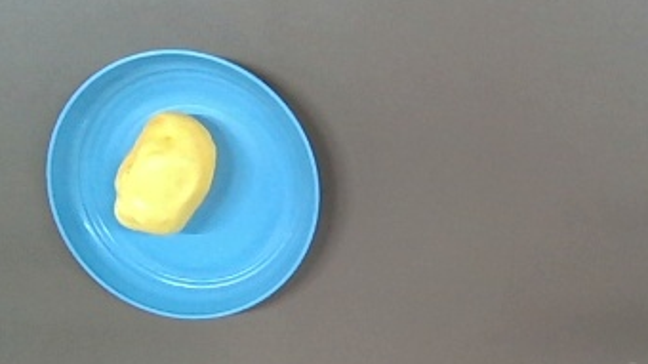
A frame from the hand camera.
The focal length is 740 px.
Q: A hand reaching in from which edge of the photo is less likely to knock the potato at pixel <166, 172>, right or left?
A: right
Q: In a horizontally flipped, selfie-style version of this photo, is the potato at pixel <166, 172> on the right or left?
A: right
